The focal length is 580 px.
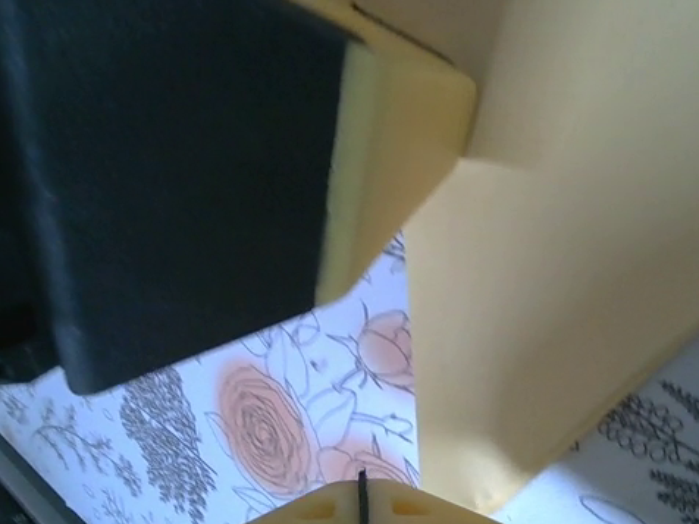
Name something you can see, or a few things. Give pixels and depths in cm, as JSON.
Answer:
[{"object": "paper", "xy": [617, 231], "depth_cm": 8.3}]

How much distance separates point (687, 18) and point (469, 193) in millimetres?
39

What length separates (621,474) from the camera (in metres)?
0.090

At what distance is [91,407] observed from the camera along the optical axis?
0.236 metres

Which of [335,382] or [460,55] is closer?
[460,55]

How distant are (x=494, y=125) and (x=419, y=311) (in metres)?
0.038

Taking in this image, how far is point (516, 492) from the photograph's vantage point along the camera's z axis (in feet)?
0.340

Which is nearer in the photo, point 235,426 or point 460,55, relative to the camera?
point 460,55

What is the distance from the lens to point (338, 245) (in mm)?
72

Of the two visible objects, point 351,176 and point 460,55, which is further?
point 460,55

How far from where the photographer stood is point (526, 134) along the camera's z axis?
0.294ft

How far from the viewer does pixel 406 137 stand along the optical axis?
0.238ft

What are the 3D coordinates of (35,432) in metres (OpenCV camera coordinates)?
(-0.166, 0.090, 0.299)

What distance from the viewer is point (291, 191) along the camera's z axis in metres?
0.066

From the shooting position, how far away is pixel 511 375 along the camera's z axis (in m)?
0.100

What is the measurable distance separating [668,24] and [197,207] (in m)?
0.064

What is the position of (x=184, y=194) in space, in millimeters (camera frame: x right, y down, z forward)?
(-18, -7, 62)
